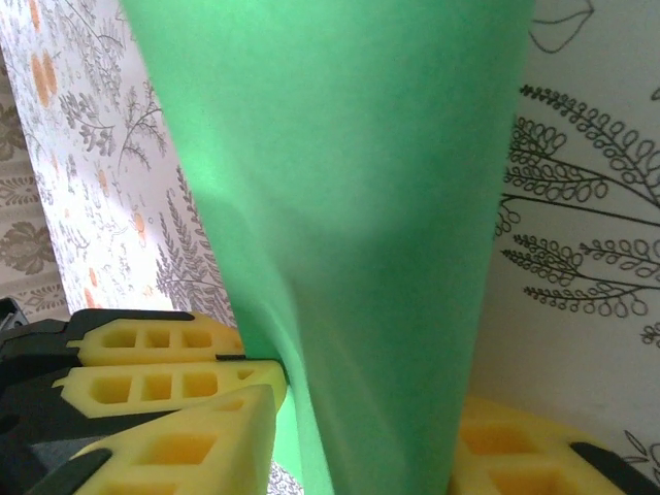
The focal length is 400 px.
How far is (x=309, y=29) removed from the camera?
6.4 centimetres

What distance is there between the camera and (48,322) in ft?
0.42

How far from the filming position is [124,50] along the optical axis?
0.18 metres

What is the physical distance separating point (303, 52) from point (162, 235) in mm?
161

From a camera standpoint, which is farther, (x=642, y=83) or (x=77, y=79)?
(x=77, y=79)

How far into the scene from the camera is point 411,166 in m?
0.07

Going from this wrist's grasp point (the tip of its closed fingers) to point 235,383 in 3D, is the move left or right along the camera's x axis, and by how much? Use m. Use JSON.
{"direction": "left", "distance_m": 0.031}

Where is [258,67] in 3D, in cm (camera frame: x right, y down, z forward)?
(-1.4, -3.3, 7.3)

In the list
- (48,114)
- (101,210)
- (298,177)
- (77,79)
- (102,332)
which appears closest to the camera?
(298,177)

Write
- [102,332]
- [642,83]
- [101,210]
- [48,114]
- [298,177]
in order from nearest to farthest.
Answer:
[642,83]
[298,177]
[102,332]
[101,210]
[48,114]

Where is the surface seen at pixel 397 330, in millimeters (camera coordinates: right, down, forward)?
(11, 15, 70)

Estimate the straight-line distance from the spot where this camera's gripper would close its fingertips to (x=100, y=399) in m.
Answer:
0.07

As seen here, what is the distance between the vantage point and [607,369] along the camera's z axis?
0.07 m

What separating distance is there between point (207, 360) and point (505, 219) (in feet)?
0.33

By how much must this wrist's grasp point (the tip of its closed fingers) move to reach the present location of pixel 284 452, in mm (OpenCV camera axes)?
(-20, 44, 62)

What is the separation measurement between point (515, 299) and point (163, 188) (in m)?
0.16

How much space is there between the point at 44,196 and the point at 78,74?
0.26 m

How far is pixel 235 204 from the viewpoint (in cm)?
9.7

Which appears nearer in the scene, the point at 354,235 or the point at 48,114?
the point at 354,235

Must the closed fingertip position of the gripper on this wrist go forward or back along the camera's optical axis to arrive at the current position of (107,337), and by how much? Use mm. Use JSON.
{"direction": "forward", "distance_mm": 36}

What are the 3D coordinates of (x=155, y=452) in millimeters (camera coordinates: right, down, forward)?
(-29, 33, 65)

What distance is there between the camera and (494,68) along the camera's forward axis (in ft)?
0.20

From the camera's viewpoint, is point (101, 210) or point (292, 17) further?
point (101, 210)

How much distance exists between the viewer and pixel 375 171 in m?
0.07

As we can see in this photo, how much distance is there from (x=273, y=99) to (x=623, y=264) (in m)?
0.07

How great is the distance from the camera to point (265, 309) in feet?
0.38

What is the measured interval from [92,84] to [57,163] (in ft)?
0.53
